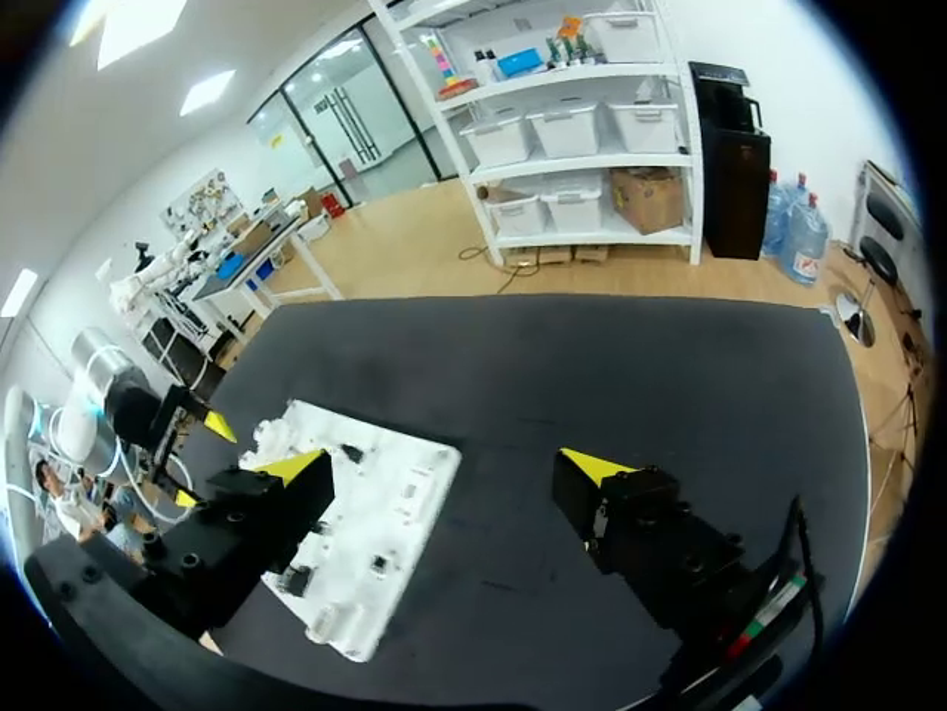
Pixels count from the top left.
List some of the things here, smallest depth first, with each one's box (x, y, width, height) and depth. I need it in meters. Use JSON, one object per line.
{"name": "white plastic board", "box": [240, 401, 222, 261], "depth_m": 0.293}
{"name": "white storage bin", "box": [608, 102, 70, 51], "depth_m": 0.796}
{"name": "white storage bin", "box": [527, 98, 72, 60], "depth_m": 0.964}
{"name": "white metal shelf", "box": [471, 138, 221, 46], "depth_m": 0.982}
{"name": "cardboard box", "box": [610, 167, 74, 69], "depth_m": 1.054}
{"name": "white storage bin", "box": [459, 108, 72, 59], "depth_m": 1.141}
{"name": "white storage bin", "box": [542, 172, 62, 61], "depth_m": 1.263}
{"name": "white metal shelf", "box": [496, 210, 196, 39], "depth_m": 1.287}
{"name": "cardboard box", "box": [574, 244, 36, 20], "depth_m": 1.377}
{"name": "white storage bin", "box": [488, 196, 59, 41], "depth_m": 1.431}
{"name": "cardboard box", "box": [232, 221, 40, 37], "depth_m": 1.531}
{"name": "cardboard box", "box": [296, 188, 28, 30], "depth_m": 3.183}

